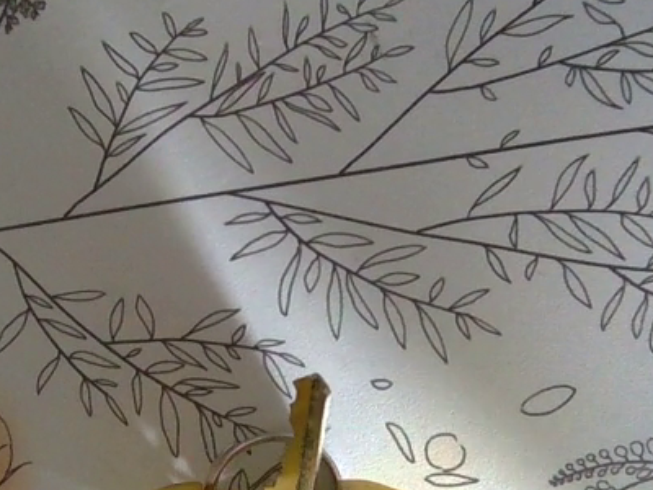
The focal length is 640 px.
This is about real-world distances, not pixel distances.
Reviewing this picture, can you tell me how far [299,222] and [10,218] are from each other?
0.042 metres

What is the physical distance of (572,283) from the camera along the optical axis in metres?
0.093

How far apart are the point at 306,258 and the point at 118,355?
0.102ft

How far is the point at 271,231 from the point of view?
0.091 meters

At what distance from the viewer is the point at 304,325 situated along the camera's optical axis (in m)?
0.092

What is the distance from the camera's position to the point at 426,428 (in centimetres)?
9.4

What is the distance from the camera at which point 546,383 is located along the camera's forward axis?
0.309ft

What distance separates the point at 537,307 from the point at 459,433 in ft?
0.070

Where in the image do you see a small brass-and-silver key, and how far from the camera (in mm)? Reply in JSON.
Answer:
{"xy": [306, 433], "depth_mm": 90}

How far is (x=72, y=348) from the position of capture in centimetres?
9.1

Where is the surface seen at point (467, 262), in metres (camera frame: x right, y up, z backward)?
(0.020, -0.003, -0.093)

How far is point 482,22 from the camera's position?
90 millimetres

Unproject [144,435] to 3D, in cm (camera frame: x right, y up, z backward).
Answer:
(-2.7, -2.9, -9.2)

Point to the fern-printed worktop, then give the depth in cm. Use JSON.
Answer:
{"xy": [227, 77], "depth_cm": 9.0}

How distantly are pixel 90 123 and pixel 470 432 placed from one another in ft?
0.233

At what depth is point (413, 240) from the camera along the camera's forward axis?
0.302ft
